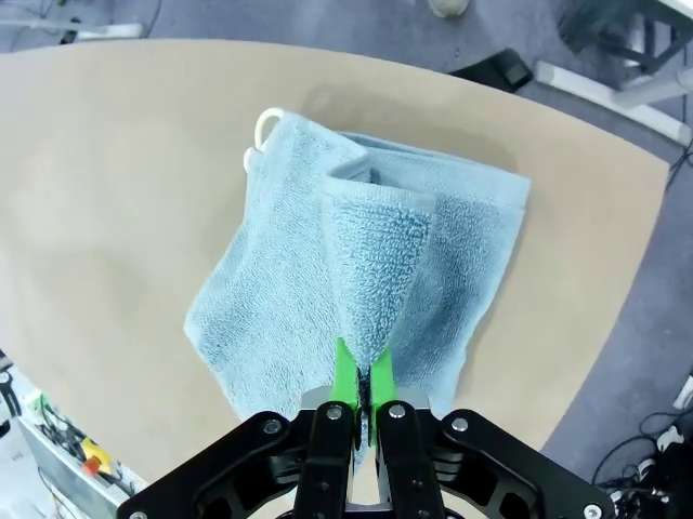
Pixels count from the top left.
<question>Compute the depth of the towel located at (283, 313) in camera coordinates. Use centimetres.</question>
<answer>22.8 centimetres</answer>
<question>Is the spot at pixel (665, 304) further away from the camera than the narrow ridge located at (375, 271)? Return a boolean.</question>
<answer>True</answer>
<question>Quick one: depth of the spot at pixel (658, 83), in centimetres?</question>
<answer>58.5 centimetres</answer>
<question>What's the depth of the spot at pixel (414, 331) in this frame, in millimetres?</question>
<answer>244 millimetres</answer>
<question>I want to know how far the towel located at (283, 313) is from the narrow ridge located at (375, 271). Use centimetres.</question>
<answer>11.1 centimetres</answer>
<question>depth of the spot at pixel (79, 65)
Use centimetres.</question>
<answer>32.0 centimetres</answer>
